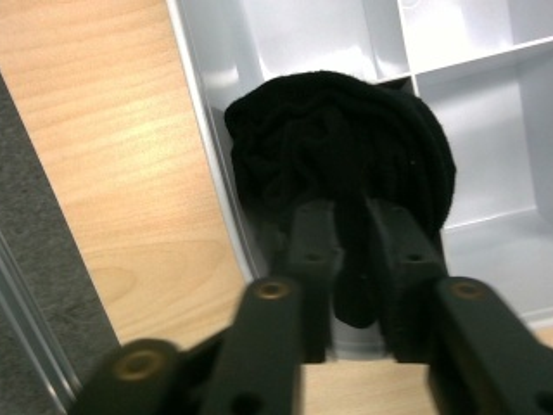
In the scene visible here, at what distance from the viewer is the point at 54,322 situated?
0.936m

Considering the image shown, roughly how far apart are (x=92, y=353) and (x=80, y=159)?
916 millimetres

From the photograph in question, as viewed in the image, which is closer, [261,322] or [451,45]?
[261,322]

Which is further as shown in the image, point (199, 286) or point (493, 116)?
point (199, 286)

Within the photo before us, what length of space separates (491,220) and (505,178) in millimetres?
21

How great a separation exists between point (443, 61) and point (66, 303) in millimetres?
988

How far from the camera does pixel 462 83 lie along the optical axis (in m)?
0.160

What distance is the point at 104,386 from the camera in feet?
0.185

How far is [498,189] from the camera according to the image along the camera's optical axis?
0.168 metres

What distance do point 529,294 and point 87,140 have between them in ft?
0.642

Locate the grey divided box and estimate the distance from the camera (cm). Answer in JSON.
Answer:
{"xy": [552, 173], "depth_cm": 15.0}

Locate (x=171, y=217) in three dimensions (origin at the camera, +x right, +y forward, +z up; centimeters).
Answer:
(-5.0, 18.9, -0.5)

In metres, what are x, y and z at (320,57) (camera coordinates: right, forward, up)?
(0.020, 0.166, 0.067)

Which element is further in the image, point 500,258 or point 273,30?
point 273,30

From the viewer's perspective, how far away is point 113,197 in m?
0.190

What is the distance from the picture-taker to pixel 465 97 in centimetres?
16.1

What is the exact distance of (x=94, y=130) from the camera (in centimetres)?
18.3

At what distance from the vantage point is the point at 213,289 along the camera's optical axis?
0.194 metres
